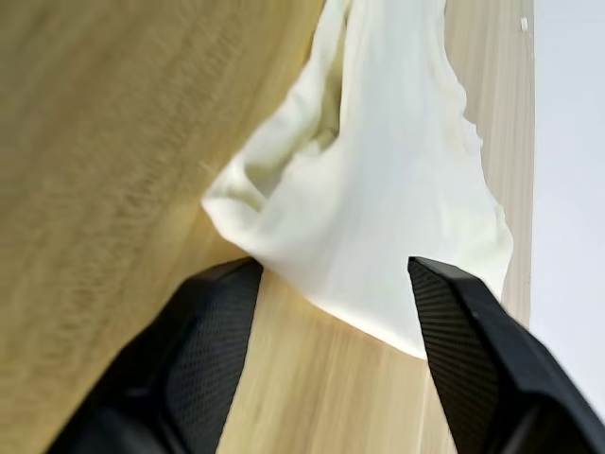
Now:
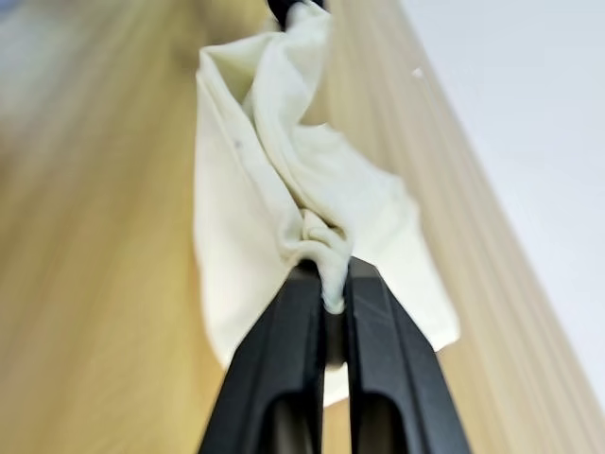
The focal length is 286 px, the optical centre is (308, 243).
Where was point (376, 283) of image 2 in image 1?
on the gripper
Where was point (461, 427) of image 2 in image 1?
on the gripper
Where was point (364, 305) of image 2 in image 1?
on the gripper
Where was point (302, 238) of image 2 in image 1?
moved
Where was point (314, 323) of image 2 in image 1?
on the gripper
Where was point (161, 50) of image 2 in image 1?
out of view
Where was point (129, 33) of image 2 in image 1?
out of view
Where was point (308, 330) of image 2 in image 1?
on the gripper
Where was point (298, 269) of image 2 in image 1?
on the gripper
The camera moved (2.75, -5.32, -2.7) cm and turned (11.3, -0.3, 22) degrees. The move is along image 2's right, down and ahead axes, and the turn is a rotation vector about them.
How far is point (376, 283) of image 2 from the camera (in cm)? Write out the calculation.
Same point in image 1: it moves with the camera, so can't triangulate
Estimated depth ≈ 7.1 cm
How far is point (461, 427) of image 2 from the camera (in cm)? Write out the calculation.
Same point in image 1: it moves with the camera, so can't triangulate
Estimated depth ≈ 5.0 cm
